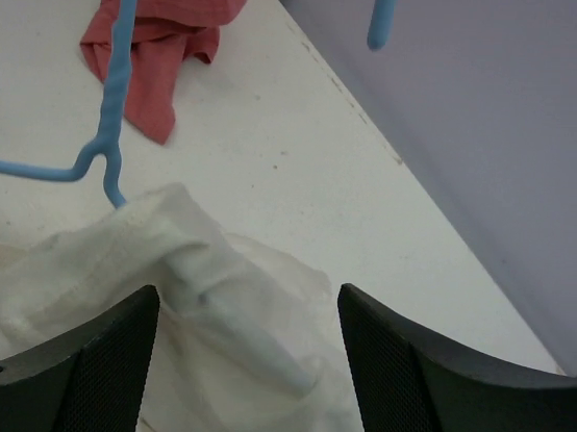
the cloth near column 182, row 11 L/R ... left
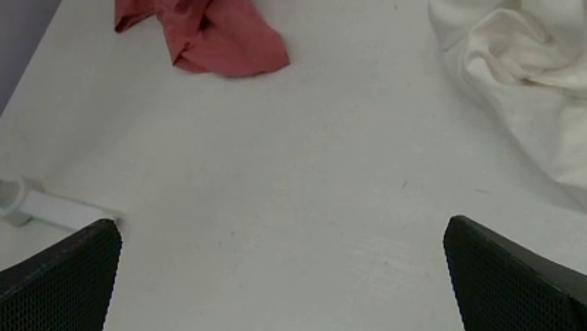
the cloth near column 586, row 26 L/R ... right
